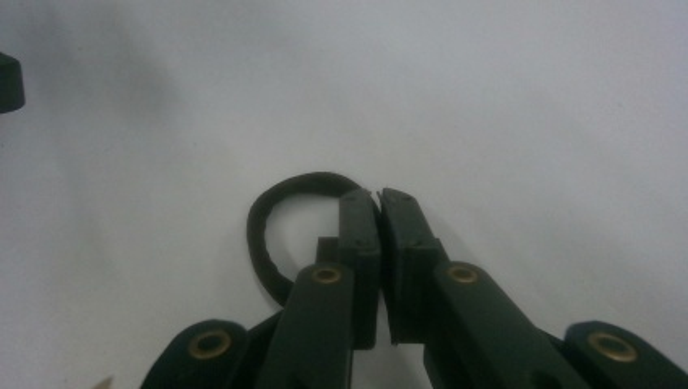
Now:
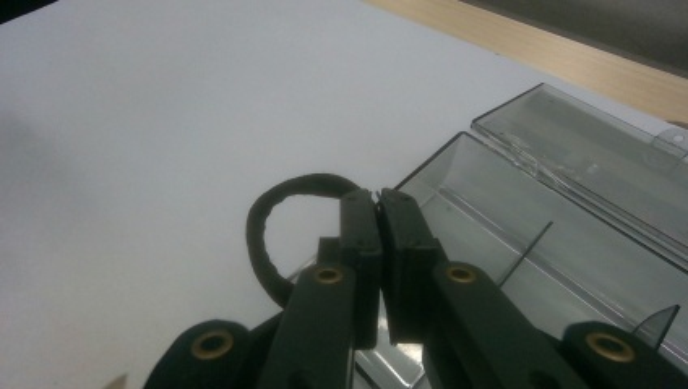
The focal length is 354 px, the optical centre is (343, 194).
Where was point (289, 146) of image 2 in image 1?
[650, 92]
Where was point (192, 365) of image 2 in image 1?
on the gripper
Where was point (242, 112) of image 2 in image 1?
[554, 18]
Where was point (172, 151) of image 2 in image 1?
[447, 54]
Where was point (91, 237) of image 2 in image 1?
[329, 160]
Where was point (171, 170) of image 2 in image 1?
[448, 84]
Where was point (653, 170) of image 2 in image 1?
out of view
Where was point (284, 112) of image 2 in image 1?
[628, 33]
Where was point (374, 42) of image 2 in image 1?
out of view
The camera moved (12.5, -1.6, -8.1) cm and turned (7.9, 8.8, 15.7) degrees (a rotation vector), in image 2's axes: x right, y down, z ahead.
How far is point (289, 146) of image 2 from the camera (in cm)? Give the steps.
Match in image 1: (650, 92)
Lens distortion: small
Corrected for the turn = (650, 92) rotated by (-7.9, -8.8, -15.7) degrees = (530, 89)
Disparity in x = 530 - 289 = 241 px
Pixels from centre = 530 - 343 = 187 px
Depth = (focal length · move right - pixels from centre · move ahead) / disparity = (354 · 12.5 - 187 · (-8.1)) / 241 = (4425 - (-1514.7)) / 241 = 5939.7 / 241 = 24.6 cm
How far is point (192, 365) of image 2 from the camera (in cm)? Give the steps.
Match in image 1: it moves with the camera, so can't triangulate
Estimated depth ≈ 5.2 cm
